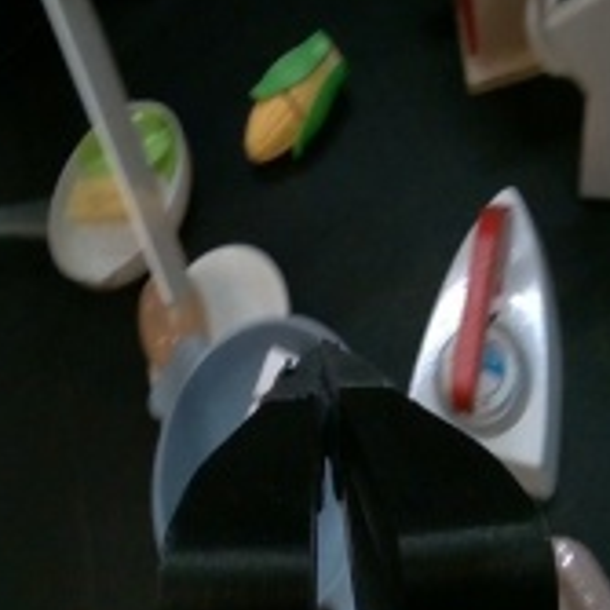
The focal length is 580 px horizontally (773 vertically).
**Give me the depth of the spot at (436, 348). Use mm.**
281

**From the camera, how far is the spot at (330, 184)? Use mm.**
382

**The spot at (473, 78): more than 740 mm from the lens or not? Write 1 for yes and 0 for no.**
0

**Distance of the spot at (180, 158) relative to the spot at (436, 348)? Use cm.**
20.9

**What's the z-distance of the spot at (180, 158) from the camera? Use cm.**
39.5

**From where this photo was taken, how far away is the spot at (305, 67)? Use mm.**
381

